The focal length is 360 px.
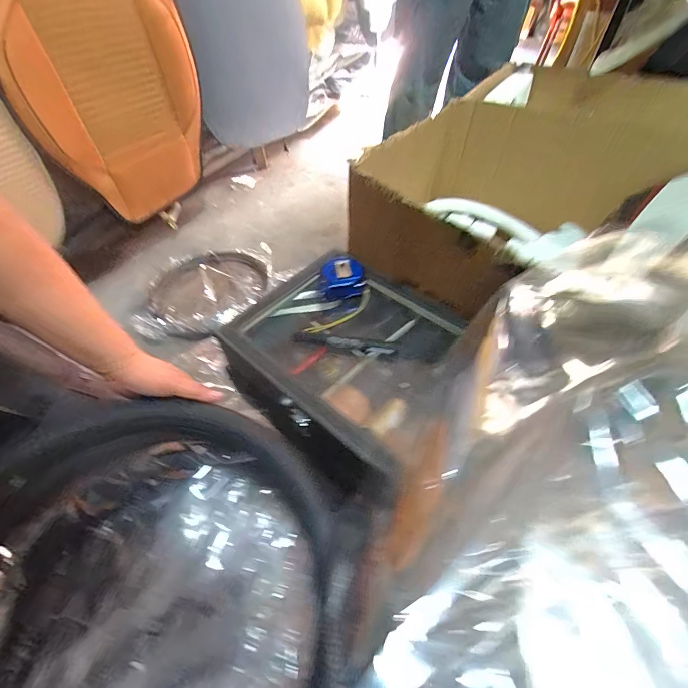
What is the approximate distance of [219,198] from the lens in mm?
1669

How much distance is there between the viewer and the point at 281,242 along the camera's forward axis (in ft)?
4.82

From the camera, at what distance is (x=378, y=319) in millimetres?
555

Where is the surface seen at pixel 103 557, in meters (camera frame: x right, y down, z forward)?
(-0.295, 0.262, 0.448)

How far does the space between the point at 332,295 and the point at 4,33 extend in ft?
3.34

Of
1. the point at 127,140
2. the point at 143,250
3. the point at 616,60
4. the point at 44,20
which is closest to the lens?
the point at 616,60

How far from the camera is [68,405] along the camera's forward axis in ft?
1.53

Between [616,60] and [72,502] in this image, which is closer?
[72,502]

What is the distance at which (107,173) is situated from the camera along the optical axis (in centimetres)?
110.6

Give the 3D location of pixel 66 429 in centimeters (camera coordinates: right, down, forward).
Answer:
(-34.6, 10.6, 45.5)

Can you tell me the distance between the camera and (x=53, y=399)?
0.46m

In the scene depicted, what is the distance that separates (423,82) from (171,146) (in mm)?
915

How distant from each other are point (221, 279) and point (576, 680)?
127.9 centimetres

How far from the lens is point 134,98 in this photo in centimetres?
115.4

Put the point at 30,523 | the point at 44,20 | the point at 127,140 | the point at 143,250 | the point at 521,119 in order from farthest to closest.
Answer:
the point at 143,250 → the point at 127,140 → the point at 44,20 → the point at 521,119 → the point at 30,523

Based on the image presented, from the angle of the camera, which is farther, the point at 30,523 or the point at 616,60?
the point at 616,60

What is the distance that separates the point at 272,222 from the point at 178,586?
4.595 ft

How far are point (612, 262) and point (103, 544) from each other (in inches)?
25.58

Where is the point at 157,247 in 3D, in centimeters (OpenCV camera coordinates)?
(-70.6, -36.6, 138.4)

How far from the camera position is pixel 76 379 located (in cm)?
49.4

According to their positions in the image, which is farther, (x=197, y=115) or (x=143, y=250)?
(x=143, y=250)

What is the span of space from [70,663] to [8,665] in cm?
5.5

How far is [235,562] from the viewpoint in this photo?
1.593 feet
